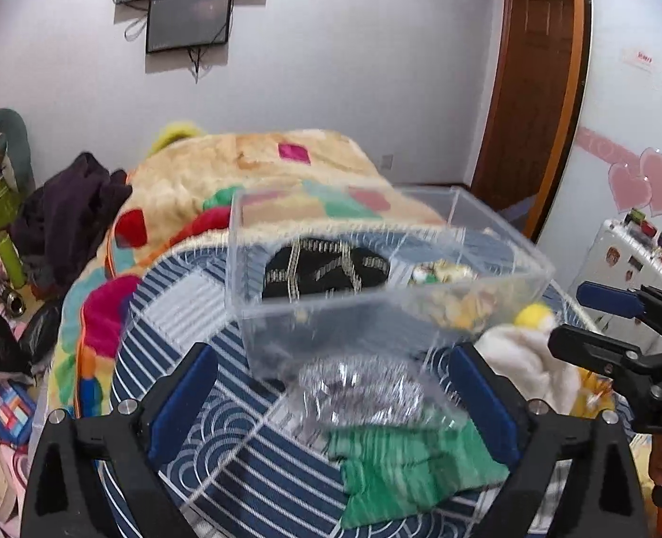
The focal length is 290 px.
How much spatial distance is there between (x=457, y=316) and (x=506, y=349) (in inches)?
1.76

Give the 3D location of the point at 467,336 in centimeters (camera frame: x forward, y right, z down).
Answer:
(22.3, 11.5, 5.8)

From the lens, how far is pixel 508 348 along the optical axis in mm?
163

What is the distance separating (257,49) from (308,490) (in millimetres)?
1569

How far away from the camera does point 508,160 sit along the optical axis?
5.717ft

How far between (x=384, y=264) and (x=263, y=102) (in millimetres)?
1403

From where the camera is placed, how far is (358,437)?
147 millimetres

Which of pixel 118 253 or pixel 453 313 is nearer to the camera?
pixel 453 313

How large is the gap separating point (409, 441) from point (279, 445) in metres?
0.075

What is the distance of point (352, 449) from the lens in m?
0.143

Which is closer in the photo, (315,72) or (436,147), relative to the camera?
(315,72)

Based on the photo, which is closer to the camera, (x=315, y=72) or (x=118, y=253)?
(x=118, y=253)

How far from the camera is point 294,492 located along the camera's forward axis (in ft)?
0.414

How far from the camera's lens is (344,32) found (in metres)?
1.177

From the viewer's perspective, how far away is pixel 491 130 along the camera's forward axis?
1807 millimetres

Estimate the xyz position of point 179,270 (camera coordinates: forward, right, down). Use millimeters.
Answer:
(265, -151, 2)

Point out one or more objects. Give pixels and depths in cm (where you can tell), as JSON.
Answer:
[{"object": "green cloth", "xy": [409, 469], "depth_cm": 12.9}, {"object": "wooden door", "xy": [532, 81], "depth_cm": 131.4}, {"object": "clear plastic box", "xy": [476, 284]}, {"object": "beige fleece blanket", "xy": [257, 161], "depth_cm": 65.4}, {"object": "dark garment", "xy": [72, 204]}]

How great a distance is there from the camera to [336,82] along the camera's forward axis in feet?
4.473
